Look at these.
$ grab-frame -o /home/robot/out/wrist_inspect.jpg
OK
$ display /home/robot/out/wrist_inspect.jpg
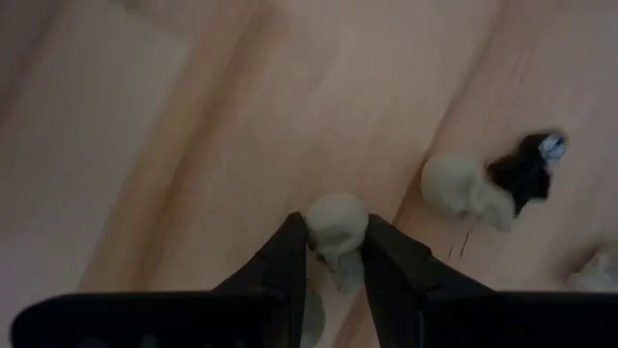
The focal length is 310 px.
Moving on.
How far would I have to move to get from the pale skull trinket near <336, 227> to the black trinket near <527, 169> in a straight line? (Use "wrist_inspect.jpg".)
About 7.4 cm, straight-line.
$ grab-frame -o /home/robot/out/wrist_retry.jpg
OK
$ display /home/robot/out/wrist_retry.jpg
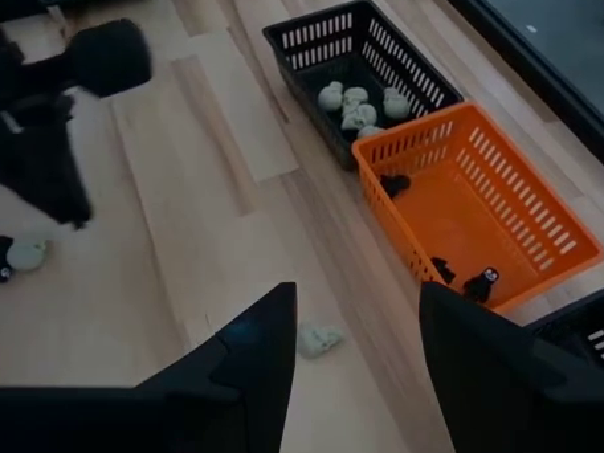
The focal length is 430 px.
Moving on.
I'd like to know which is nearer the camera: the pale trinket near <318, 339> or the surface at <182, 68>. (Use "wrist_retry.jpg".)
The pale trinket near <318, 339> is closer.
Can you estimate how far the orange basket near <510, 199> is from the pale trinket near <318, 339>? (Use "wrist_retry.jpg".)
The distance is about 18.4 cm.
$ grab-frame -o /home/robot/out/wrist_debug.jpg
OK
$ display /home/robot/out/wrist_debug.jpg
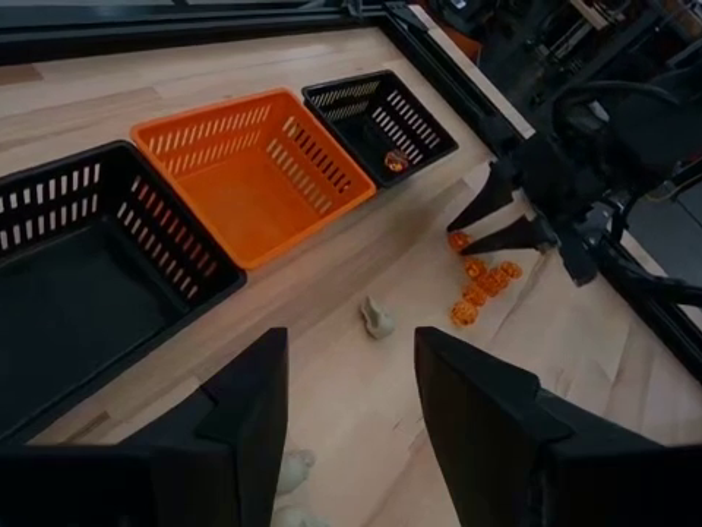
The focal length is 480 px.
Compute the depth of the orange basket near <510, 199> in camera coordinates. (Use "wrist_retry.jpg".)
The camera is 33.1 cm from the orange basket near <510, 199>.
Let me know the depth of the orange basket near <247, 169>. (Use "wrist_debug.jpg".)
38.9 cm or so.
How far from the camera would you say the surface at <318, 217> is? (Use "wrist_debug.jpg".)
40.3 cm from the camera.
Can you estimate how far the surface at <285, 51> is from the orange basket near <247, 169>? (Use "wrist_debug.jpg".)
Close to 20.5 cm.
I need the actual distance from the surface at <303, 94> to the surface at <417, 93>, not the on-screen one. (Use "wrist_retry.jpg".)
10.4 cm
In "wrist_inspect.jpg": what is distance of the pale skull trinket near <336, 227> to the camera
It's 10.2 cm away.
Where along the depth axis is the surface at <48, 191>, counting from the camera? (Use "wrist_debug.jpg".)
Roughly 24.3 cm.
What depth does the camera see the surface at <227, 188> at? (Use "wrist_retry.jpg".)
The camera is 36.7 cm from the surface at <227, 188>.
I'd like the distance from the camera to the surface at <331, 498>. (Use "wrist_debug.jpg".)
Somewhere near 28.6 cm.
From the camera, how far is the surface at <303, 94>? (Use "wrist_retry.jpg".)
Around 36.8 cm.
